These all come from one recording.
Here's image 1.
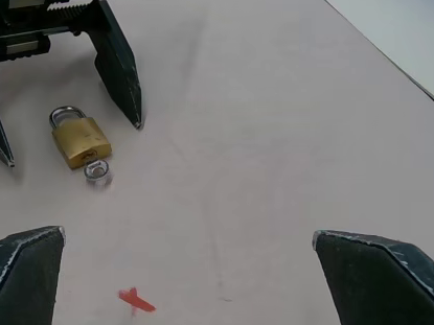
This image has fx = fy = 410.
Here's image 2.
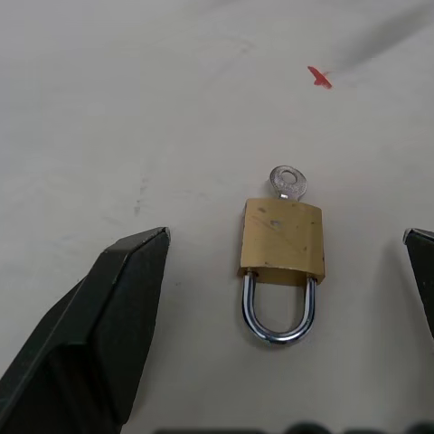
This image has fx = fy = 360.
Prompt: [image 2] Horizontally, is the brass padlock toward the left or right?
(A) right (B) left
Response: A

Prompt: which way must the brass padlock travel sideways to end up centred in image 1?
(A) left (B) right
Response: B

